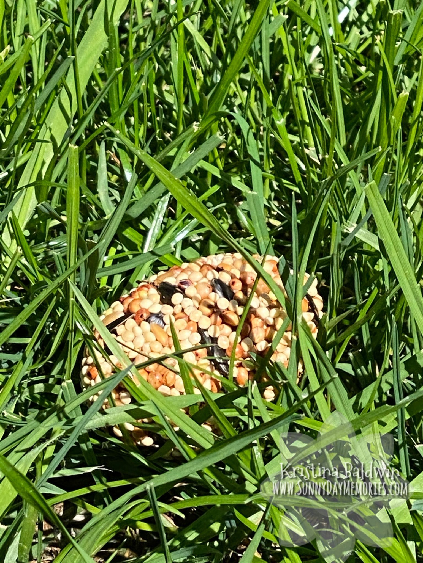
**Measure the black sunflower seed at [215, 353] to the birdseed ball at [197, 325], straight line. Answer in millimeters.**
6 mm

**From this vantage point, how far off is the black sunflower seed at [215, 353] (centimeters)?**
17.7 cm

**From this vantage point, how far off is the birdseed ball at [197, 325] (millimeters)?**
178 mm

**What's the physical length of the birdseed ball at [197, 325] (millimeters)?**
47 mm

